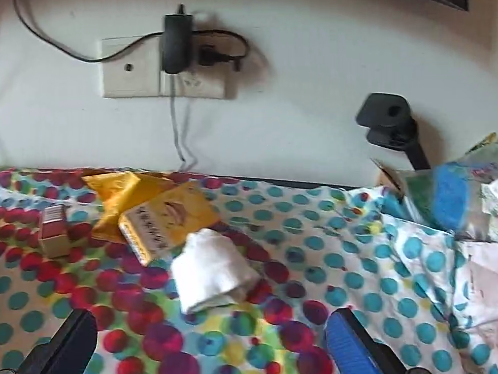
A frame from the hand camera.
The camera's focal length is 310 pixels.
Is the yellow box located at (161, 223) too wide for a parallel gripper with a 9.6 centimeters stroke? no
In camera terms, the target is the yellow packet located at (121, 191): what left/right, up/down and forward/back move should the yellow box located at (161, 223) make to get there? (Unit: cm) left by 5.4 centimeters, up by 3.7 centimeters, forward by 5.0 centimeters
